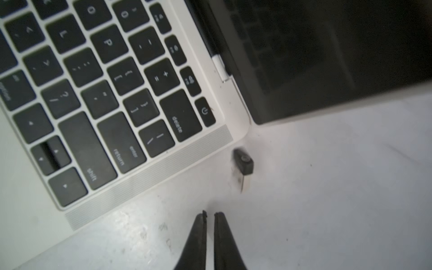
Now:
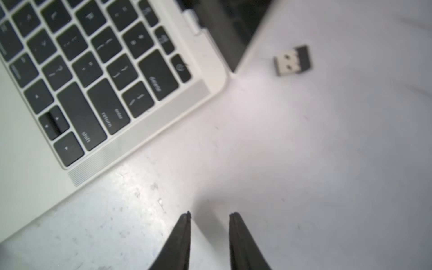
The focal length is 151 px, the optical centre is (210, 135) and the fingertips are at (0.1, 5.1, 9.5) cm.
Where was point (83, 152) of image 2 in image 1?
[86, 191]
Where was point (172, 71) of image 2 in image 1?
[196, 113]
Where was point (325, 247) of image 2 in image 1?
out of view
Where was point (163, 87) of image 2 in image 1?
[185, 128]
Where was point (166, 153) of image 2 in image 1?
[181, 194]
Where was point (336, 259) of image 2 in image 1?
out of view
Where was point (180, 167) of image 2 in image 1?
[193, 208]
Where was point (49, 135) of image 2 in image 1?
[43, 169]
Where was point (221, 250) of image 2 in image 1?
out of view
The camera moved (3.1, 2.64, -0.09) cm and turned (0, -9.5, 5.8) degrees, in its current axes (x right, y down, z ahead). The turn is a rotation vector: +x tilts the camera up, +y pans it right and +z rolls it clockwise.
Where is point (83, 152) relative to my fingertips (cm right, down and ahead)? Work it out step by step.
Match in image 1: (86, 191)
Lens distortion: small
With the camera's turn undone = (86, 191) rotated by (0, 9.5, -5.8) degrees = (129, 195)
Disparity in x = 129 - 83 = 46 px
Pixels from centre = 129 - 210 = -81 px
Depth = (focal length · move right - pixels from centre · move ahead) / disparity = (151 · 3.1 - (-81) · (-0.09)) / 46 = (468.1 - 7.29) / 46 = 460.81 / 46 = 10.0 cm
Right of the camera = (x - centre x) · depth / focal length = (83 - 210) · 10.0 / 151 = -8.4 cm
Down from the camera = (y - centre y) · depth / focal length = (152 - 135) · 10.0 / 151 = 1.1 cm
From the fingertips = (right, down, depth) - fingertips = (-8.4, 1.1, 10.0) - (0.1, 5.1, 9.5) = (-8.5, -4.0, 0.5) cm
If I closed now, would that point be between the fingertips? no
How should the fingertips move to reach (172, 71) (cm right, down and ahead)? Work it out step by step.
Match in image 1: (196, 113)
Lens distortion: small
With the camera's turn undone = (196, 113) rotated by (0, 9.5, -5.8) degrees = (219, 113)
Disparity in x = 219 - 172 = 47 px
Pixels from centre = 219 - 210 = 9 px
Depth = (focal length · move right - pixels from centre · move ahead) / disparity = (151 · 3.1 - 9 · (-0.09)) / 47 = (468.1 - (-0.81)) / 47 = 468.91 / 47 = 10.0 cm
Right of the camera ≈ -2.5 cm
Down from the camera ≈ -3.9 cm
From the fingertips = (right, down, depth) - fingertips = (-2.5, -3.9, 10.0) - (0.1, 5.1, 9.5) = (-2.6, -9.0, 0.5) cm
If I closed now, would that point be between the fingertips? no
